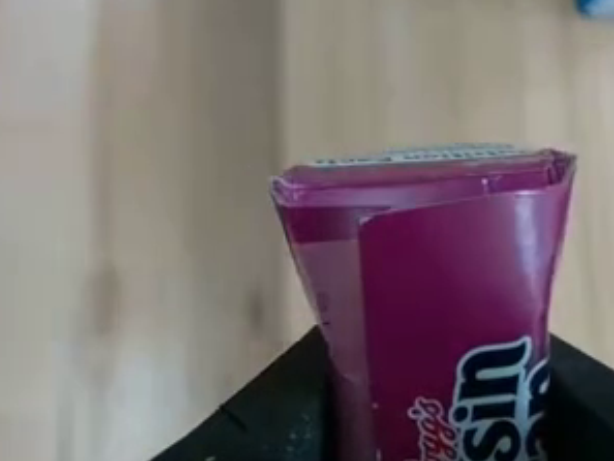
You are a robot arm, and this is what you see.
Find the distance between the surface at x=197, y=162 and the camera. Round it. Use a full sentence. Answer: In camera coordinates, the surface at x=197, y=162 has a depth of 33 cm.
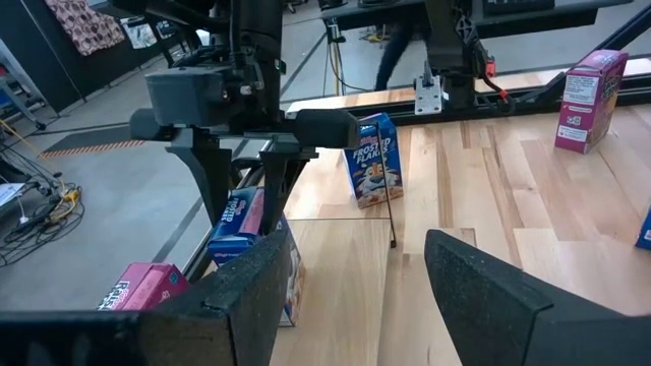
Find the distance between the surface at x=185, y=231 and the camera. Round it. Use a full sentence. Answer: In camera coordinates, the surface at x=185, y=231 has a depth of 201 cm.
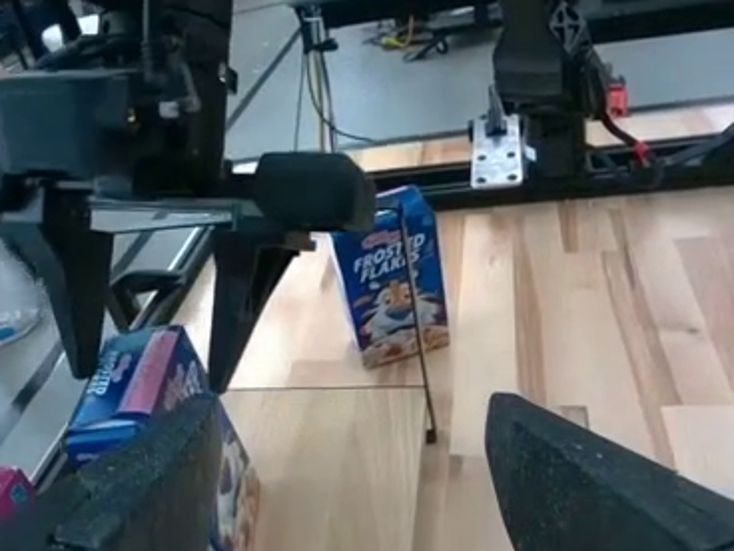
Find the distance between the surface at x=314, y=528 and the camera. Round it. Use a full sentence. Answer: In camera coordinates, the surface at x=314, y=528 has a depth of 34 cm.
